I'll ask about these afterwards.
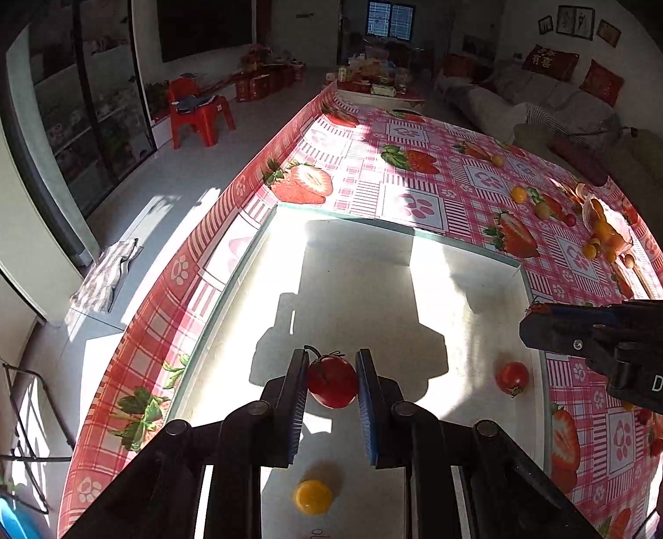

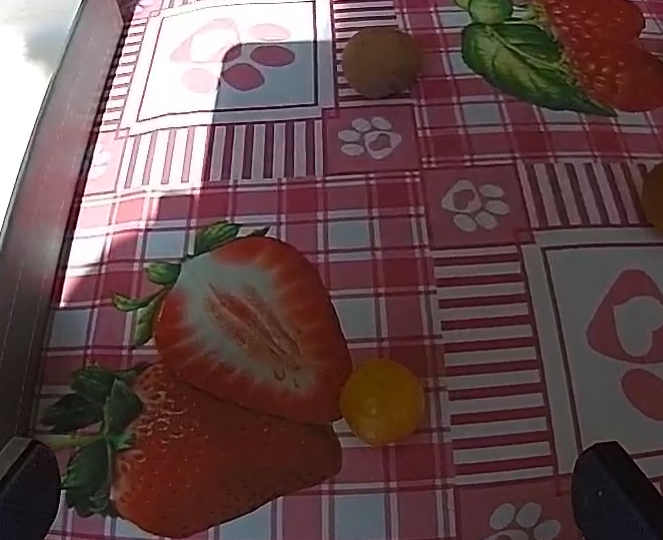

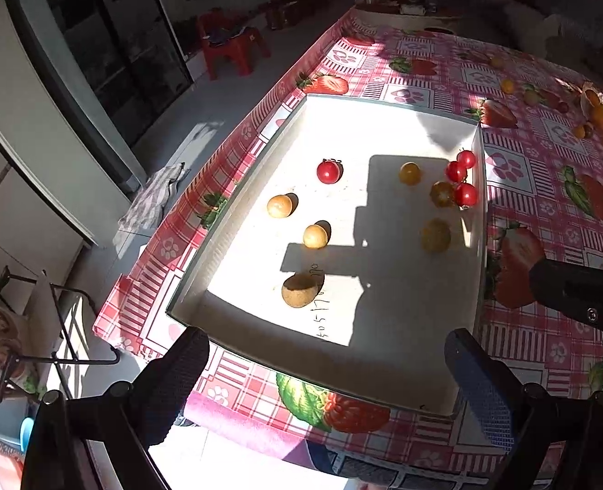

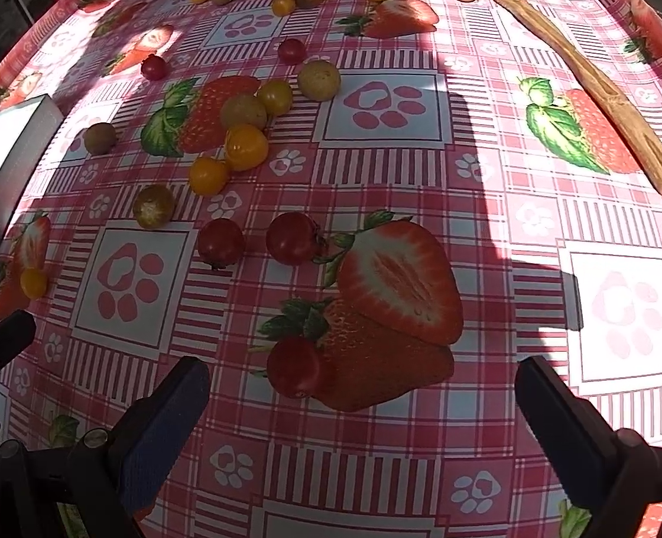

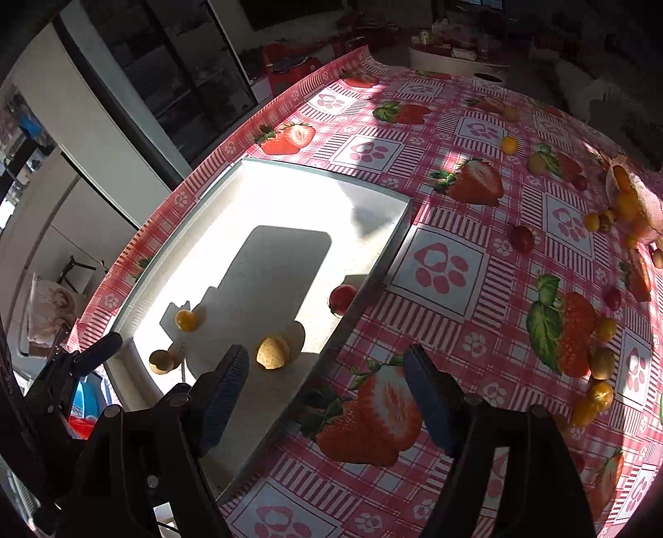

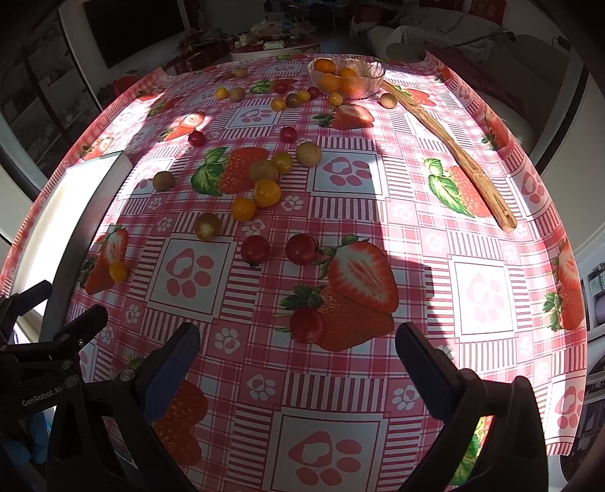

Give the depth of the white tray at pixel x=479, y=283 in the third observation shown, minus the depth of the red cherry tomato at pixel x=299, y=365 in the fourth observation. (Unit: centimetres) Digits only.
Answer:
3
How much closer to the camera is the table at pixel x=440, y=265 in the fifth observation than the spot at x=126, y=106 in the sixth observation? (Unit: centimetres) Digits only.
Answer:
19
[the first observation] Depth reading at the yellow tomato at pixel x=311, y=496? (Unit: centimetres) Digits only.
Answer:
9
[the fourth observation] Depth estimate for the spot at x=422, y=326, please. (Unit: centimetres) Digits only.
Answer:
14
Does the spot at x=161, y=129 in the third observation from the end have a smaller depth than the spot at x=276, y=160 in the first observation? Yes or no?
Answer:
yes
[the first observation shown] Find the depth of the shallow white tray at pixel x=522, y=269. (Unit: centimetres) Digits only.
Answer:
18
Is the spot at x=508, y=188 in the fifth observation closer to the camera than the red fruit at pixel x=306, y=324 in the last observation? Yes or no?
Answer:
no
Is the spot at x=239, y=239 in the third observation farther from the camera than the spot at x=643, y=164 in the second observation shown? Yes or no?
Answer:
yes
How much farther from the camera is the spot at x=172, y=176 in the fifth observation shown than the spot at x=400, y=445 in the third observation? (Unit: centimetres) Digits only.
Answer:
97
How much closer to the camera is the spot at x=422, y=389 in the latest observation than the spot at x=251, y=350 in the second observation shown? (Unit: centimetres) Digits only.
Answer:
9
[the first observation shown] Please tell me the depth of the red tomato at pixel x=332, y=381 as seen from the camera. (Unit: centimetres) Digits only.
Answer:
11
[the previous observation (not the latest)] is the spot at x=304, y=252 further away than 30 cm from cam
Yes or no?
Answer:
no
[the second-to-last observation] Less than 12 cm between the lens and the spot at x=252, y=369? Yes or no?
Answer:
no
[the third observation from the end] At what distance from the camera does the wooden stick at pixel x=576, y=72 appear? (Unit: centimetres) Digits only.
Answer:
19
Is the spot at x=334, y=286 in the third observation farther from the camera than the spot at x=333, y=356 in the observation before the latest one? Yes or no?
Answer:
yes
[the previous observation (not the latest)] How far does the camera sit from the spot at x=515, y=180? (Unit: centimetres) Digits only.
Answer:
21
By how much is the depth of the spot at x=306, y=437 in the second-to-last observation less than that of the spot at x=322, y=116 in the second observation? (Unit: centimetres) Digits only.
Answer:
4
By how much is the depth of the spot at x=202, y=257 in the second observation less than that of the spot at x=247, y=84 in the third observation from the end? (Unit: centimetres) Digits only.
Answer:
5
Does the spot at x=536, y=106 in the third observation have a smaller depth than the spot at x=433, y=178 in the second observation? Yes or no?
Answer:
no
